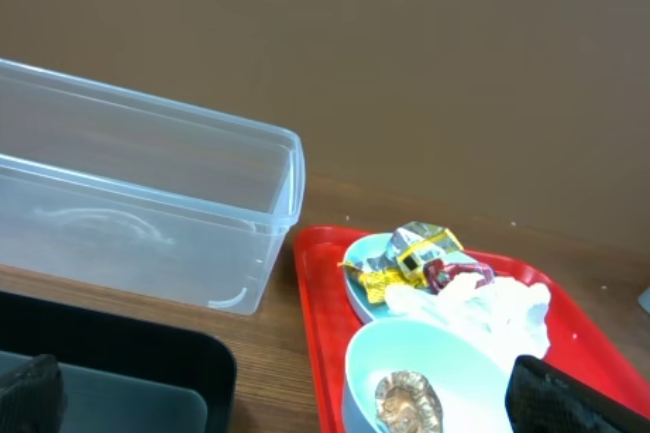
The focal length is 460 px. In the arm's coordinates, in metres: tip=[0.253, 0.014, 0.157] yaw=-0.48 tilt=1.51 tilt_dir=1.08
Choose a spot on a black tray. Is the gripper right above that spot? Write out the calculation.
Black tray: at (127, 416)
Spot straight below the gripper: below the image
Error right in the image ≈ -0.050 m
Error up in the image ≈ 0.103 m
Image right, in the arm's axes = (cos(yaw), sin(yaw)) = (cos(-0.48), sin(-0.48)) = (0.887, -0.462)
Image up, in the arm's axes = (-sin(yaw), cos(yaw)) = (0.462, 0.887)
Move = error right × image right + error up × image up = -0.050 × (0.887, -0.462) + 0.103 × (0.462, 0.887) = (0.003, 0.114) m
Goal = tip + move = (0.253, 0.014) + (0.003, 0.114) = (0.256, 0.128) m
Length of the move = √(0.003² + 0.114²) = 0.114 m
Lined up (within 0.02 m)? 0.114 ≥ 0.02, so no
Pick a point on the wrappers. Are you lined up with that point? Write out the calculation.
Wrappers: at (419, 250)
Spot straight below the gripper: below the image
Error right in the image ≈ 0.153 m
Error up in the image ≈ 0.280 m
Image right, in the arm's axes = (cos(yaw), sin(yaw)) = (cos(-0.48), sin(-0.48)) = (0.887, -0.462)
Image up, in the arm's axes = (-sin(yaw), cos(yaw)) = (0.462, 0.887)
Move = error right × image right + error up × image up = 0.153 × (0.887, -0.462) + 0.280 × (0.462, 0.887) = (0.265, 0.178) m
Goal = tip + move = (0.253, 0.014) + (0.265, 0.178) = (0.518, 0.192) m
Length of the move = √(0.265² + 0.178²) = 0.319 m
Lined up (within 0.02 m)? 0.319 ≥ 0.02, so no
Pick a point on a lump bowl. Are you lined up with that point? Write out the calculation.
Lump bowl: at (430, 384)
Spot straight below the gripper: below the image
Error right in the image ≈ 0.128 m
Error up in the image ≈ 0.134 m
Image right, in the arm's axes = (cos(yaw), sin(yaw)) = (cos(-0.48), sin(-0.48)) = (0.887, -0.462)
Image up, in the arm's axes = (-sin(yaw), cos(yaw)) = (0.462, 0.887)
Move = error right × image right + error up × image up = 0.128 × (0.887, -0.462) + 0.134 × (0.462, 0.887) = (0.175, 0.060) m
Goal = tip + move = (0.253, 0.014) + (0.175, 0.060) = (0.428, 0.074) m
Length of the move = √(0.175² + 0.060²) = 0.185 m
Lined up (within 0.02 m)? 0.185 ≥ 0.02, so no
